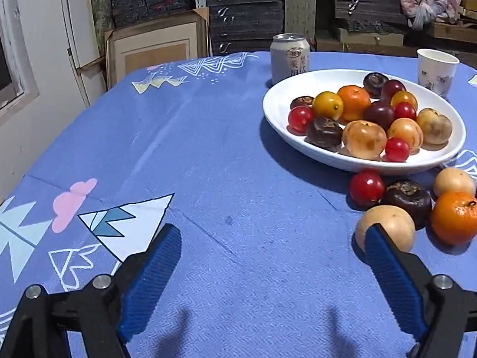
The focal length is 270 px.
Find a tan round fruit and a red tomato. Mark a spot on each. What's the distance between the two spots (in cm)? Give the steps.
Tan round fruit: at (453, 178), depth ≈ 20.1 cm
Red tomato: at (366, 187), depth ≈ 20.9 cm
Gap across the image ≈ 8.7 cm
Depth gap = 20.9 - 20.1 = 0.8 cm
Total distance = √(gap across the image² + depth gap²) = √(8.7² + 0.8²) = 8.7 cm
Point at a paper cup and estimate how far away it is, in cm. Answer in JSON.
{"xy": [436, 66], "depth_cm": 33.0}
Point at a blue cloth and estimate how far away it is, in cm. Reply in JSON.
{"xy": [272, 331], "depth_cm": 14.1}
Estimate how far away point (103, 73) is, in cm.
132.1
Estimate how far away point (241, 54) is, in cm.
57.1
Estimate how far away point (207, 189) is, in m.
0.252
